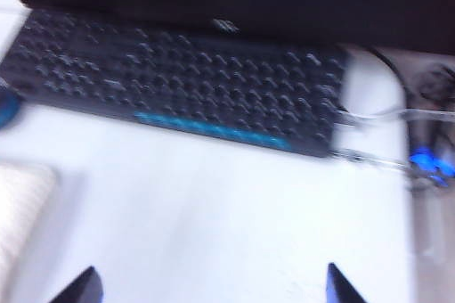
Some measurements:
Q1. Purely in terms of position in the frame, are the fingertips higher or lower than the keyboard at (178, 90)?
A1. lower

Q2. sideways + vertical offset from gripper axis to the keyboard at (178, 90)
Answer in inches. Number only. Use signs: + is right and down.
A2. -3.4, 5.8

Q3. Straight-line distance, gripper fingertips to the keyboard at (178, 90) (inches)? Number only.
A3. 15.6

